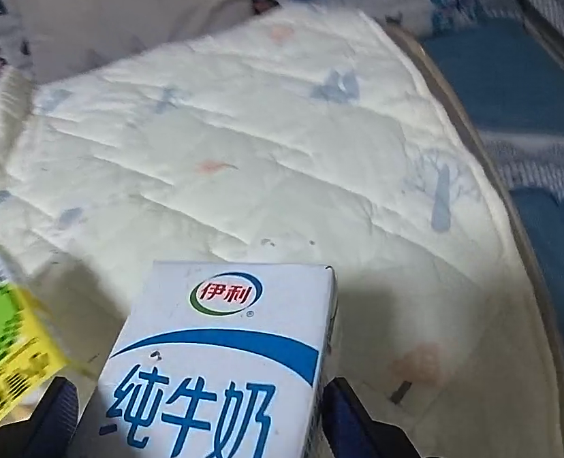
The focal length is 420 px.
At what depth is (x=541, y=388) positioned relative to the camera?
0.17m

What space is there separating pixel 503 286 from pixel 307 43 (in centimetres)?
26.7

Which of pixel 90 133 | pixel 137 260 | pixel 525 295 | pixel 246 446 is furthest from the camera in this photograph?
pixel 90 133

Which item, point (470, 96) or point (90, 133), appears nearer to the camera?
point (90, 133)

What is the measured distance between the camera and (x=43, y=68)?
35.26 inches

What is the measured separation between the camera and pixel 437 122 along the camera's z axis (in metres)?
0.28

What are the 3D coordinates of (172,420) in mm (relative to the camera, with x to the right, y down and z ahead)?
(-27, 50, 99)

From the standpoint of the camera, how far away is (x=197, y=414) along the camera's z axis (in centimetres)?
10.0

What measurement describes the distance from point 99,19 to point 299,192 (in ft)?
2.78

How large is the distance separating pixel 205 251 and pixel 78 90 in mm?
264

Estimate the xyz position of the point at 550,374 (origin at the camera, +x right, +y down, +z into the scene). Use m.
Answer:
(0.142, 0.067, 0.174)

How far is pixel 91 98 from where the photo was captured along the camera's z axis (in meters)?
0.37

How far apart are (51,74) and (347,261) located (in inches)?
39.31

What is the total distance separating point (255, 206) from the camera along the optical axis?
0.26 metres

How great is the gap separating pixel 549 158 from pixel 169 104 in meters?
0.63

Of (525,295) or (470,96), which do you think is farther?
(470,96)

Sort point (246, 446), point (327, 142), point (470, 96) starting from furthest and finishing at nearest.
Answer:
point (470, 96)
point (327, 142)
point (246, 446)

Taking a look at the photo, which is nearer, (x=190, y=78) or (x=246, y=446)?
(x=246, y=446)

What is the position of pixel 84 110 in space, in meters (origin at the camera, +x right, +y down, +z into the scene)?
(-0.181, -0.117, 0.357)

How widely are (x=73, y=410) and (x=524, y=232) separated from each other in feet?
0.86

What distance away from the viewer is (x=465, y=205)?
23.7cm

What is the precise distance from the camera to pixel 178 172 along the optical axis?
28.5 cm

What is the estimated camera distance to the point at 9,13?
0.82m
